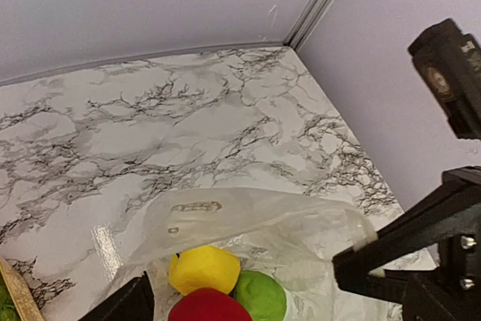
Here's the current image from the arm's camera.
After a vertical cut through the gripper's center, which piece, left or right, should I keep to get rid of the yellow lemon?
Right.
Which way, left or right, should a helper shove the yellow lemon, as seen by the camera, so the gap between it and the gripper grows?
Left.
